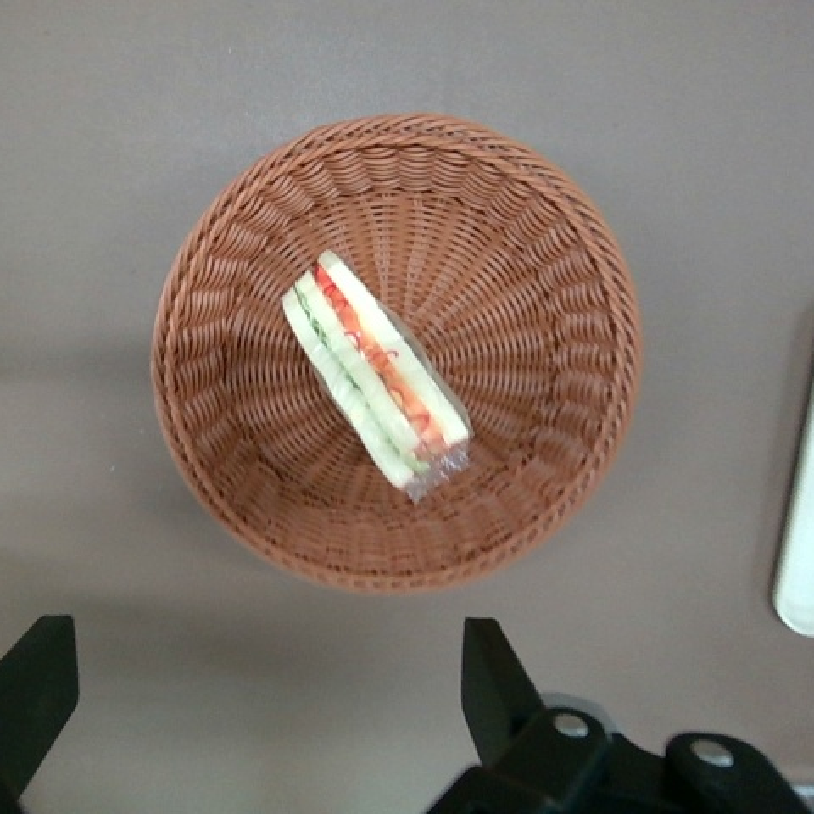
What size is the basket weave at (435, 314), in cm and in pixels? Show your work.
Physical size: about 29.1 cm
Edges: (225, 525), (569, 181)
Size in pixels = sqrt((569 - 225)^2 + (525 - 181)^2) = 486 px
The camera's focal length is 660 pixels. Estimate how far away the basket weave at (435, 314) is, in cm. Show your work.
Distance = focal length * physical size / size in pixels = 660 * 29.1 / 486 = 39.5 cm
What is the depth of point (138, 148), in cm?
41.4
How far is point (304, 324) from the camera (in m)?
0.390
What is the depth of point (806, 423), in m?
0.460
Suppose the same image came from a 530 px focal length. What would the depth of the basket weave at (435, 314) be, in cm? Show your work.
Distance = focal length * physical size / size in pixels = 530 * 29.1 / 486 = 31.7 cm
